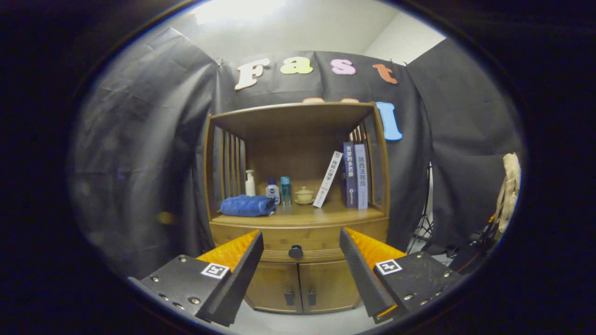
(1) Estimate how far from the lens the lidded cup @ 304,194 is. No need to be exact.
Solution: The lidded cup @ 304,194 sits about 25 inches away.
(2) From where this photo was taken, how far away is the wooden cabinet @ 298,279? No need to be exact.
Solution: Around 14 inches.
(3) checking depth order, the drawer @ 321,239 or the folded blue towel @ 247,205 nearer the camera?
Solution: The drawer is the nearer one.
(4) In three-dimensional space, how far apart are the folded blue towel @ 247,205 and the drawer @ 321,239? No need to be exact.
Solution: Roughly 10 inches.
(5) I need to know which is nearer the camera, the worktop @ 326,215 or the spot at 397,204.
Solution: The worktop @ 326,215 sits closer.
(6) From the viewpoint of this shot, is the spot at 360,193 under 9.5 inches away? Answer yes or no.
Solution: no
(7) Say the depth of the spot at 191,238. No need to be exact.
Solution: 25 inches or so.
